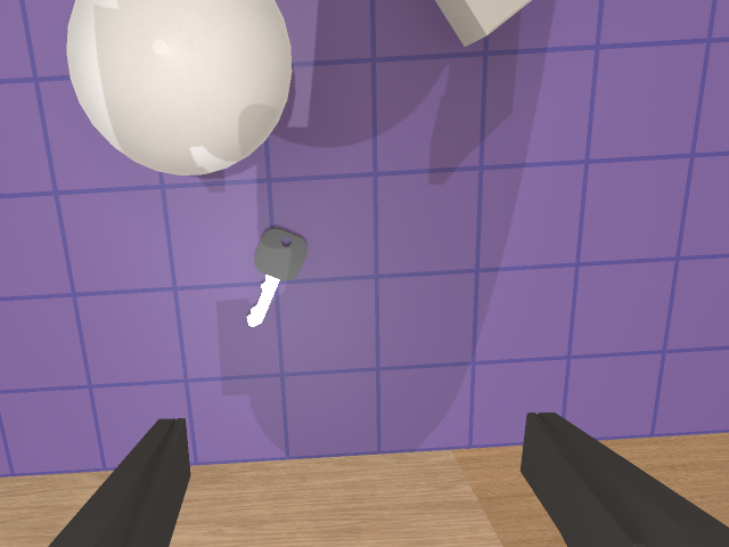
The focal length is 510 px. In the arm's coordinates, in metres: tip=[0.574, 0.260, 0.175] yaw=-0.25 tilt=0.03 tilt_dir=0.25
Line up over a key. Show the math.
Key: pixel (276, 267)
Spot straight below the gripper: (316, 281)
Error right in the picture ≈ -0.016 m
Error up in the picture ≈ 0.007 m
Picture right, in the arm's axes = (cos(yaw), sin(yaw)) = (cos(-0.25), sin(-0.25)) = (0.969, -0.247)
Picture up, in the arm's axes = (-sin(yaw), cos(yaw)) = (0.247, 0.969)
Move = error right × picture right + error up × picture up = -0.016 × (0.969, -0.247) + 0.007 × (0.247, 0.969) = (-0.014, 0.011) m
Target = tip + move = (0.574, 0.260) + (-0.014, 0.011) = (0.560, 0.271) m
Length of the move = √((-0.014)² + 0.011²) = 0.018 m
Lined up before the move (within 0.02 m)? 0.018 < 0.02, so yes
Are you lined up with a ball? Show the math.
Ball: pixel (180, 78)
Spot straight below the gripper: (316, 281)
Error right in the picture ≈ -0.038 m
Error up in the picture ≈ 0.073 m
Picture right, in the arm's axes = (cos(yaw), sin(yaw)) = (cos(-0.25), sin(-0.25)) = (0.969, -0.247)
Picture up, in the arm's axes = (-sin(yaw), cos(yaw)) = (0.247, 0.969)
Move = error right × picture right + error up × picture up = -0.038 × (0.969, -0.247) + 0.073 × (0.247, 0.969) = (-0.019, 0.080) m
Target = tip + move = (0.574, 0.260) + (-0.019, 0.080) = (0.555, 0.340) m
Length of the move = √((-0.019)² + 0.080²) = 0.082 m
Lined up (within 0.02 m)? 0.082 ≥ 0.02, so no
